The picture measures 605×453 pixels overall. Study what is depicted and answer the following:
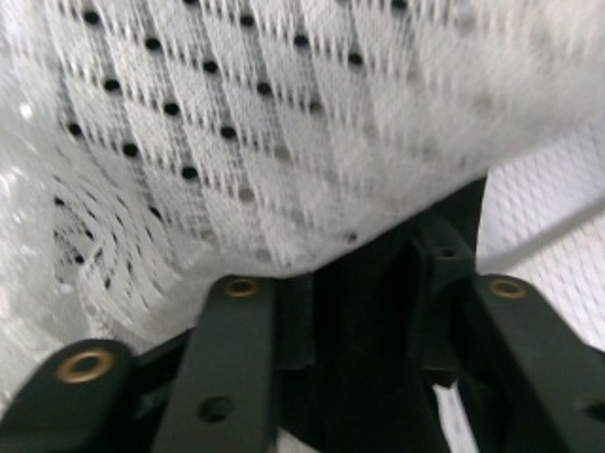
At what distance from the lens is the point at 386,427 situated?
10.0 centimetres

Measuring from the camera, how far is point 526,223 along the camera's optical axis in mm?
153

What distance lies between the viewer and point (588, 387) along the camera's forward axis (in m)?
0.047

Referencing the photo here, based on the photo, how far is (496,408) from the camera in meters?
0.062

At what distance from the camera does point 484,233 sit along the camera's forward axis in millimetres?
151

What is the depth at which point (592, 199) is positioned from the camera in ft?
0.505

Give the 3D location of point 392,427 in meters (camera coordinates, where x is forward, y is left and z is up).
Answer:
(0.100, -0.022, -0.050)

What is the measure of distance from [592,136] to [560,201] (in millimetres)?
30

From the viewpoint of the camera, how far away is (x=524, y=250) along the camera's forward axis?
0.487 ft

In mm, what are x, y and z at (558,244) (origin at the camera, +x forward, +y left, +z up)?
(150, -97, -7)

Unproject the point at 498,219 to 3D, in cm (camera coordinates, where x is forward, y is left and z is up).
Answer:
(15.3, -7.5, 0.3)

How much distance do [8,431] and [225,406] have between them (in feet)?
0.082

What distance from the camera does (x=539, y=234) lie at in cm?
15.1

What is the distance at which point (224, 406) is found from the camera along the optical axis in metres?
0.048
